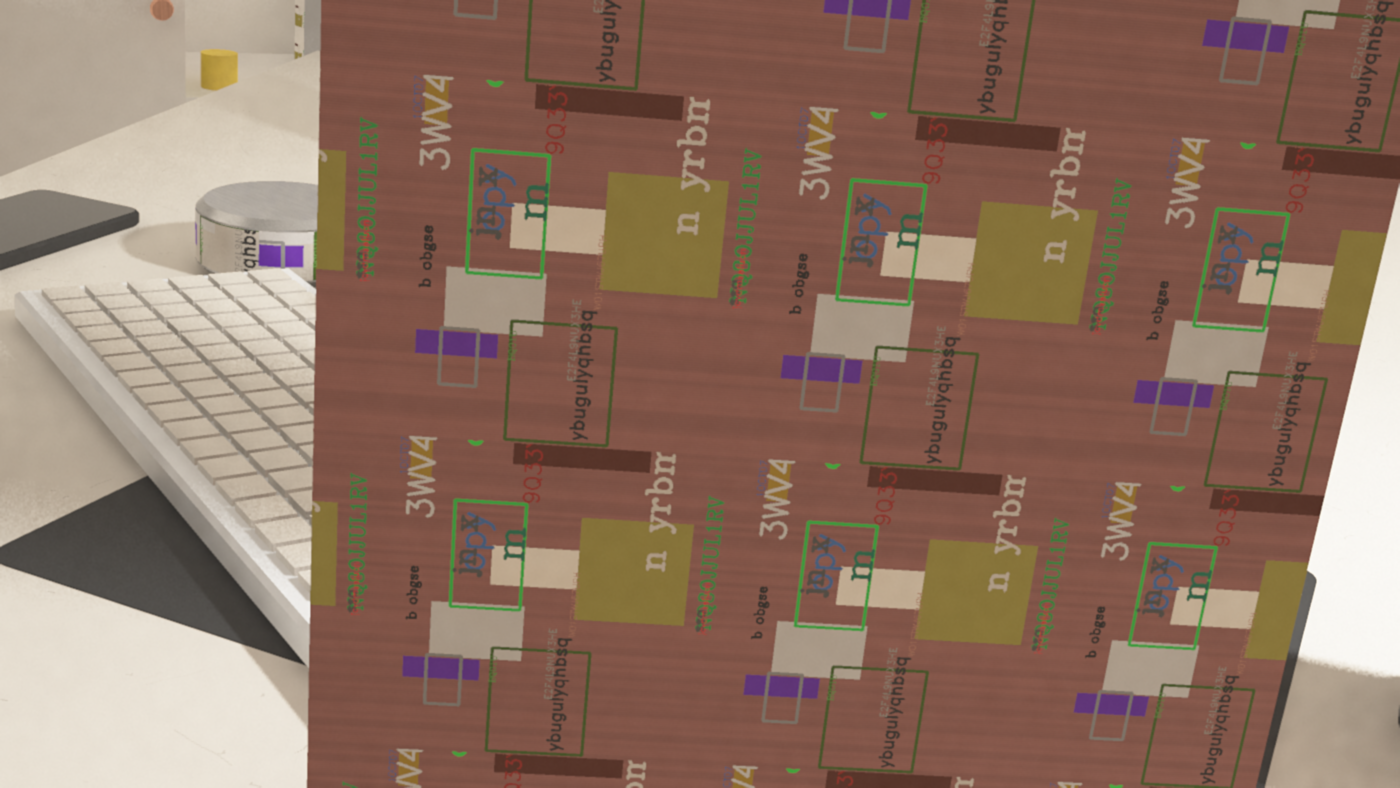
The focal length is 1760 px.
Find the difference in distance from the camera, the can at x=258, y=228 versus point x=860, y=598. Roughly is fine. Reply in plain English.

20 inches, approximately.

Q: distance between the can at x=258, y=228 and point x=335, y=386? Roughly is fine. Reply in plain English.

Approximately 22 inches.

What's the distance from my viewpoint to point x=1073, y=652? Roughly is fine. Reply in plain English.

Estimated at 14 inches.

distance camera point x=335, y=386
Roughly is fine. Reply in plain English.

Depth: 13 inches.

